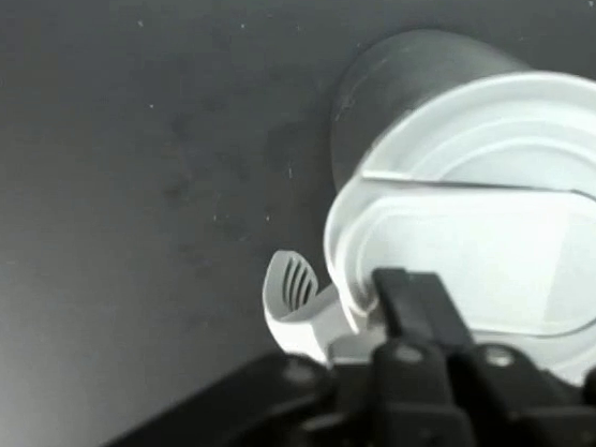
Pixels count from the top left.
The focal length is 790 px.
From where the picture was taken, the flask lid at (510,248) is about 182 millimeters away.
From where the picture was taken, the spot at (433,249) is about 182 millimeters away.
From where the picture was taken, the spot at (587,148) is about 178 millimeters away.
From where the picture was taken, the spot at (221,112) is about 426 millimeters away.
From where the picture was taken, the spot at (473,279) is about 184 millimeters away.
